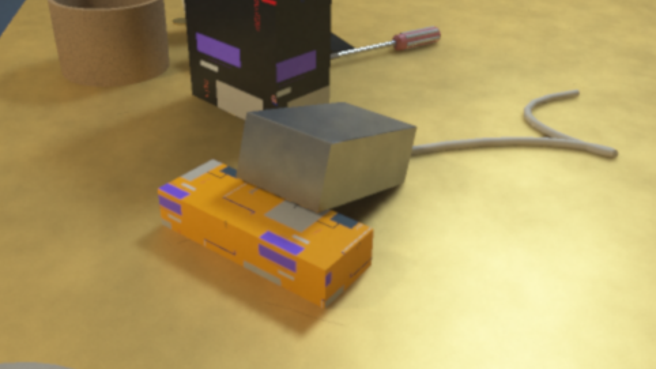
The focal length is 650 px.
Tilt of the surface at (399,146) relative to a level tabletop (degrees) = 90 degrees
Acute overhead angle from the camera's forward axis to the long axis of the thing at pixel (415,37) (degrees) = 55 degrees
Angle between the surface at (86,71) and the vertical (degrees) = 1 degree
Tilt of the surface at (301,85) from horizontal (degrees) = 90 degrees
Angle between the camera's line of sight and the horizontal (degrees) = 32 degrees
